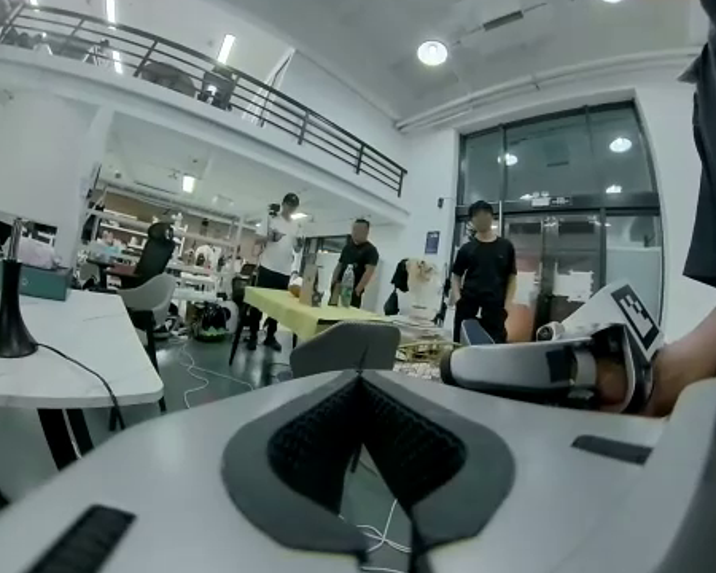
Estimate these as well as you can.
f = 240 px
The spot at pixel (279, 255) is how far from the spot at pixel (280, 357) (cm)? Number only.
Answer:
108.4
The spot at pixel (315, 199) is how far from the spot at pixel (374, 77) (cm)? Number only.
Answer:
299.5
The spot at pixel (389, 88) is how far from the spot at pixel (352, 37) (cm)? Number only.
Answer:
137.9
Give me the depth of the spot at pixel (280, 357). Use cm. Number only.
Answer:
248.0
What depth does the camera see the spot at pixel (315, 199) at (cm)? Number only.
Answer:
424.7
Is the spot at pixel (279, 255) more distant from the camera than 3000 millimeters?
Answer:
nope
